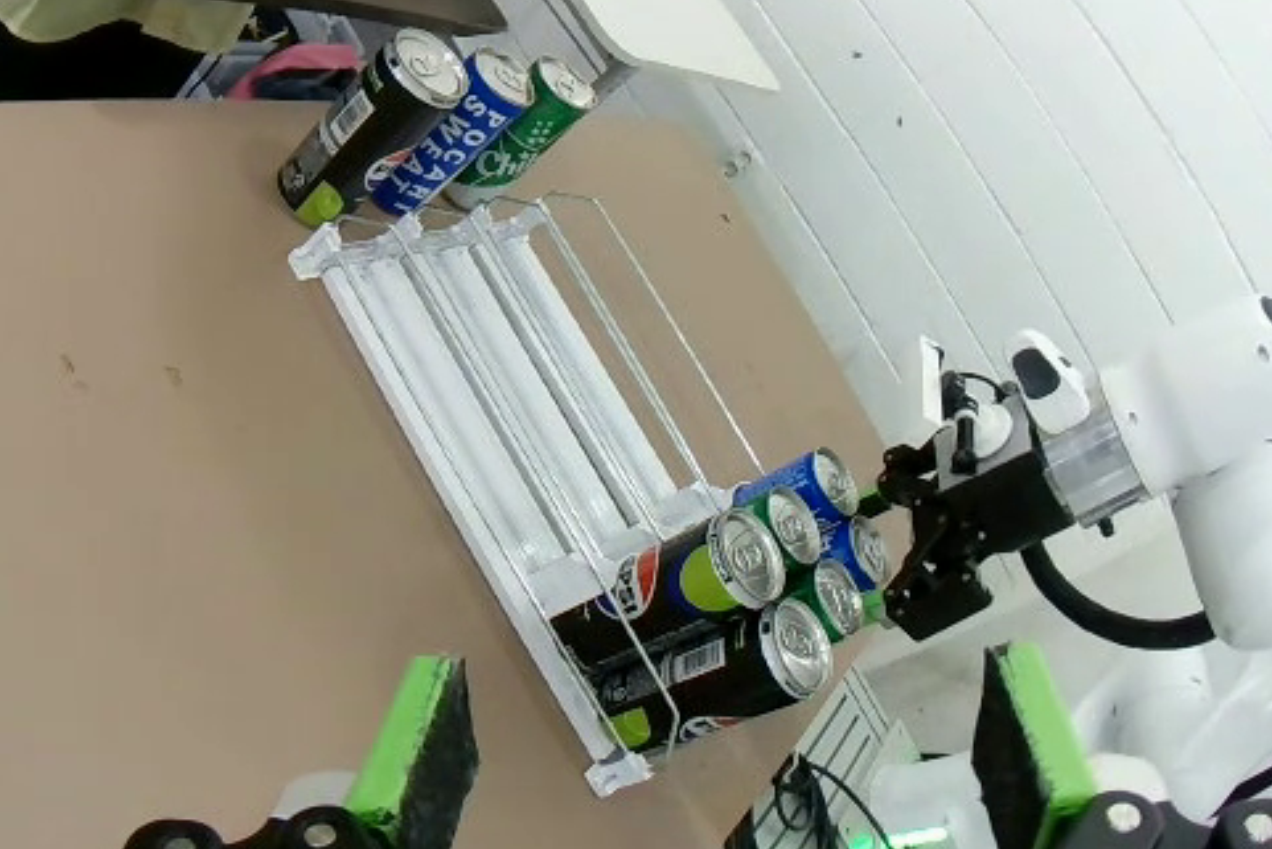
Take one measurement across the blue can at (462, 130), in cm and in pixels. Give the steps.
True size ≈ 12.7 cm
Edges: (403, 212), (515, 58)
Apparent size = √((515 - 403)² + (212 - 58)²) = 190 px
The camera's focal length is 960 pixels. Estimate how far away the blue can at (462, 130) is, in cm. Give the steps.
Depth = focal length · true size / apparent size = 960 · 12.7 / 190 = 64.2 cm
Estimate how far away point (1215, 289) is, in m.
1.572
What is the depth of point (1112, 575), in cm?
178.4
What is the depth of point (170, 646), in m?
0.400
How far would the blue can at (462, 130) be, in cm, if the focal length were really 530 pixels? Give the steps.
Depth = focal length · true size / apparent size = 530 · 12.7 / 190 = 35.4 cm
